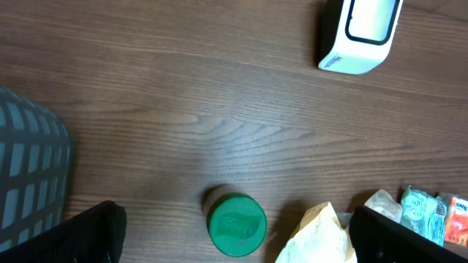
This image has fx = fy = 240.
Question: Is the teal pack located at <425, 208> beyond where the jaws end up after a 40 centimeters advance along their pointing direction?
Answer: no

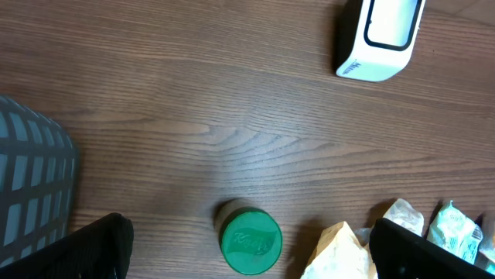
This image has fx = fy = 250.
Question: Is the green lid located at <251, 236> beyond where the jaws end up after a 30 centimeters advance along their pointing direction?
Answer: no

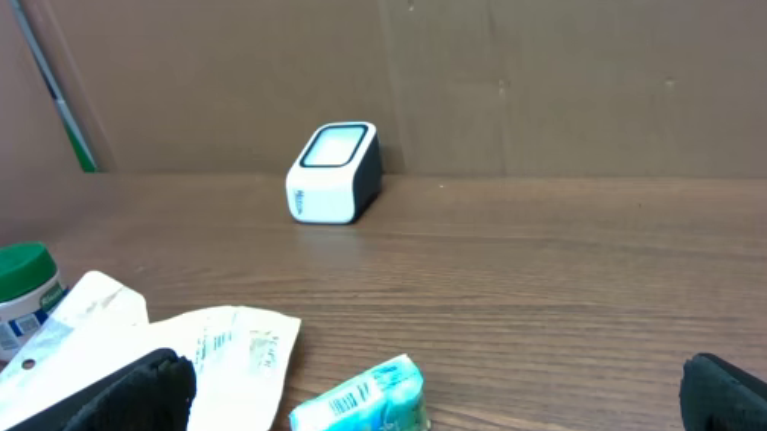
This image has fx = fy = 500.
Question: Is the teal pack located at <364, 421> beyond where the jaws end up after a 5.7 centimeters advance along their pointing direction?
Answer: yes

